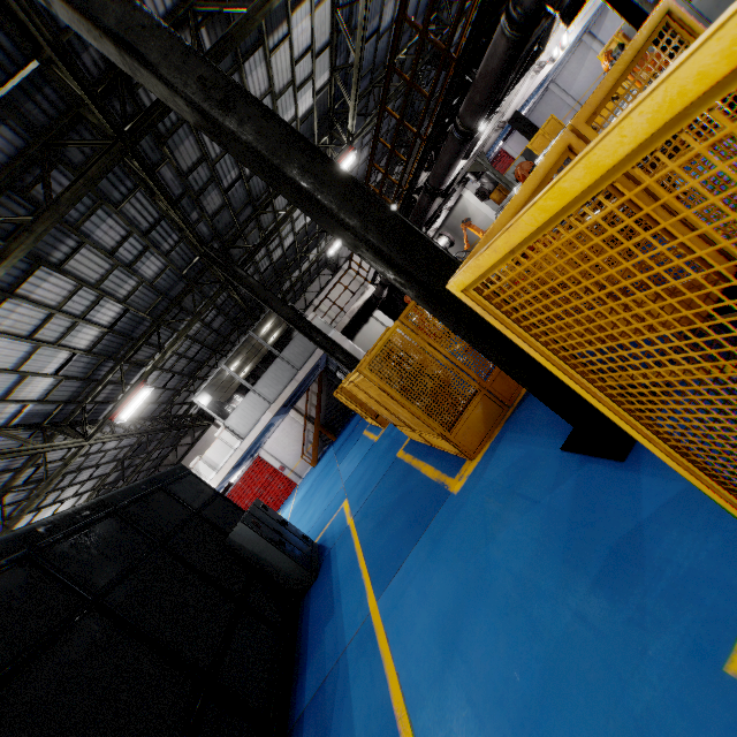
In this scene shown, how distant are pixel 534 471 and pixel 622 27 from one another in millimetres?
15318

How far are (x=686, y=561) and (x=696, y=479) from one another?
3.58 ft

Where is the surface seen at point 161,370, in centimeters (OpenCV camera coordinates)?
(-947, 8, 1689)

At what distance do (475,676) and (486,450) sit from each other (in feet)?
9.63

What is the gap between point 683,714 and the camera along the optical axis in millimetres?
1832

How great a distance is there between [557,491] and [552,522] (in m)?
0.34

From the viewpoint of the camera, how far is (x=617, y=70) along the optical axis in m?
1.83

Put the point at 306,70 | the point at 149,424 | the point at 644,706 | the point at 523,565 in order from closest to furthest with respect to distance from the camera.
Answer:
the point at 644,706 → the point at 523,565 → the point at 306,70 → the point at 149,424

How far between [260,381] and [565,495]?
15.4 m

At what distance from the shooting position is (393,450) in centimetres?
1028

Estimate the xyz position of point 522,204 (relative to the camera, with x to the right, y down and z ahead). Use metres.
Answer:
(0.71, -0.75, 1.69)

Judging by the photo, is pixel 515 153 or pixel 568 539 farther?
pixel 515 153

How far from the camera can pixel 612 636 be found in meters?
2.35

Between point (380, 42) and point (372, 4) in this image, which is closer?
point (372, 4)

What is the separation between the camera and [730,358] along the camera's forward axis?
2961 mm

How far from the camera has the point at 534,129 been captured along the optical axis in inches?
643

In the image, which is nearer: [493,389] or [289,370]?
[493,389]

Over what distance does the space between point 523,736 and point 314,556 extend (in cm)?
788

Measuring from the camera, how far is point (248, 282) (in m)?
11.2

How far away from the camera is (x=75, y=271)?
910 centimetres

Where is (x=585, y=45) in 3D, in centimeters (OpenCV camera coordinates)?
(1584, -2357, 2689)

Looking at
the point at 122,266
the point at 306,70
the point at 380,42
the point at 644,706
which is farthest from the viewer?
the point at 380,42

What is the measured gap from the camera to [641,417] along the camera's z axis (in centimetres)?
166
